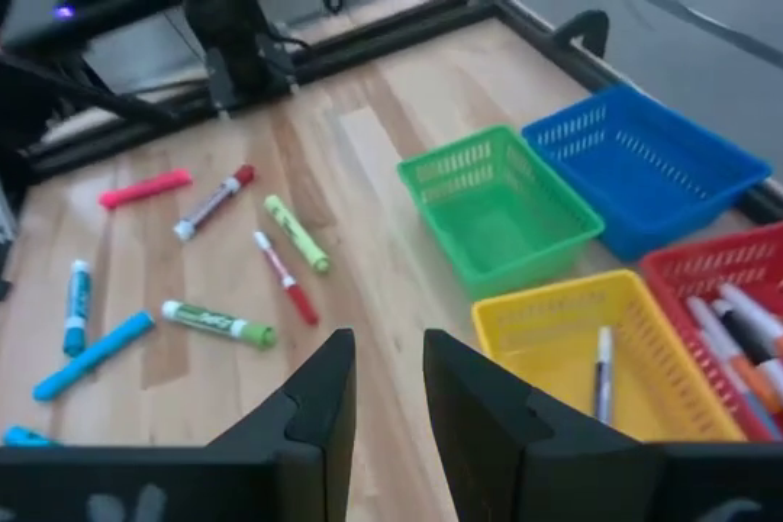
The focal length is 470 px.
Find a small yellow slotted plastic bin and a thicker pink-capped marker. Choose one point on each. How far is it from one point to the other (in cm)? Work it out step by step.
Small yellow slotted plastic bin: pixel (537, 325), depth ≈ 34.8 cm
Thicker pink-capped marker: pixel (176, 179), depth ≈ 58.9 cm
Offset across the image ≈ 38.5 cm
Depth offset = 58.9 − 34.8 = 24.1 cm
Total distance = √(offset across the image² + depth offset²) = √(38.5² + 24.1²) = 45.4 cm
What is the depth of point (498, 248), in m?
0.420
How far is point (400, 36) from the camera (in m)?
0.672
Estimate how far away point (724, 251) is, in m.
0.321
